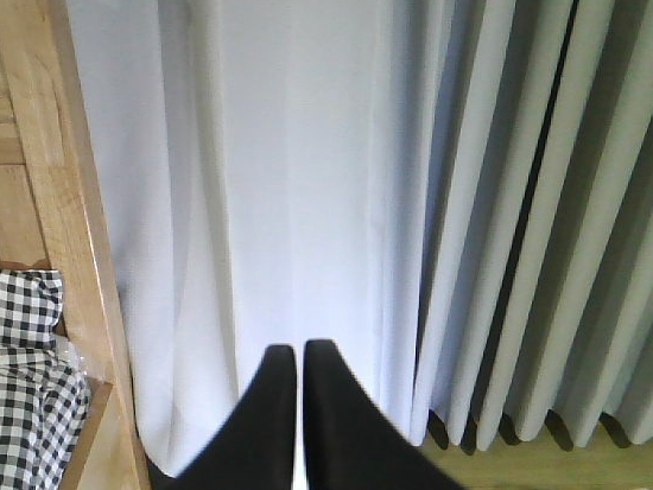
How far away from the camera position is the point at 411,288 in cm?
104.9

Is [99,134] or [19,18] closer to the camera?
[19,18]

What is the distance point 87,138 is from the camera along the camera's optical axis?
726 mm

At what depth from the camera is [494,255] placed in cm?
104.5

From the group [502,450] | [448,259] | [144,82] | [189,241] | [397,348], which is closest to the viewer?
[144,82]

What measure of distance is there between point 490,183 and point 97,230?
63.8cm

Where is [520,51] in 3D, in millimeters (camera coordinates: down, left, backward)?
(-292, -292, -905)

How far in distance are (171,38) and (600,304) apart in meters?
0.911

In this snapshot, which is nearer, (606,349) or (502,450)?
(606,349)

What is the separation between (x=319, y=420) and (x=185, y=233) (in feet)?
2.673

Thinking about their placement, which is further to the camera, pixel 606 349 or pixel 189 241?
pixel 606 349

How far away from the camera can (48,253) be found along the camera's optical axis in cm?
75.7

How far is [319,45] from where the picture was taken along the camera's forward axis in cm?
76.6

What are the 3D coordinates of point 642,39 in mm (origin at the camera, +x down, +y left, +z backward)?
(-296, -454, -872)

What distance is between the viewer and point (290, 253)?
0.883 metres

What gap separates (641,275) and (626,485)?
0.470 m

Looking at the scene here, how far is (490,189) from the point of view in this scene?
1.021m

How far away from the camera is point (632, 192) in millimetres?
1060

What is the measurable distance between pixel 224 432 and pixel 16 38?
26.29 inches

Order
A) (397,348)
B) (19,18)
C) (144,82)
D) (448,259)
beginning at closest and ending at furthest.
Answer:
(19,18) < (144,82) < (448,259) < (397,348)

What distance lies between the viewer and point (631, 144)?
95.2 centimetres

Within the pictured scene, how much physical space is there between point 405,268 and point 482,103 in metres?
0.303

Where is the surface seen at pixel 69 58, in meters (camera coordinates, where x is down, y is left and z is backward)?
(-0.213, 0.293, -0.660)
